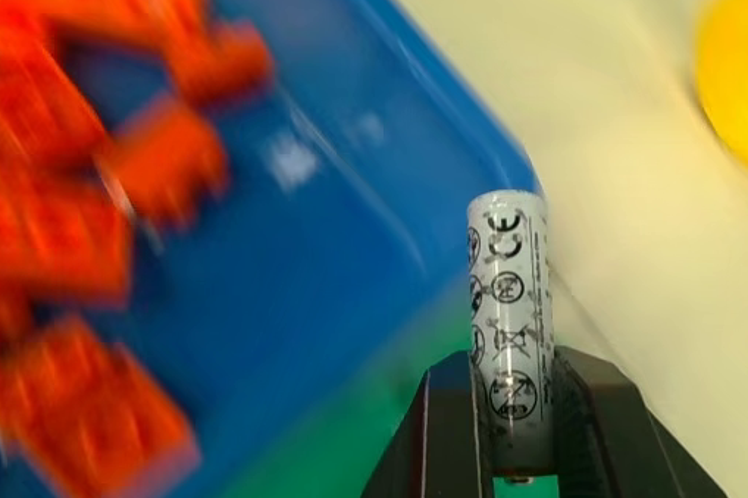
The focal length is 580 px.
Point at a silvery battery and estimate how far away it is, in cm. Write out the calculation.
Position in the image: (510, 313)
Edges: (507, 190), (517, 480)
Size in pixels = sqrt((517 - 507)^2 + (480 - 190)^2) = 290 px
Real size ≈ 4.8 cm
Distance = focal length * real size / size in pixels = 580 * 4.8 / 290 = 9.6 cm
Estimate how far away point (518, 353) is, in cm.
9.1
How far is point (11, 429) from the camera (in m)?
0.139
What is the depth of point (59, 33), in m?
0.181
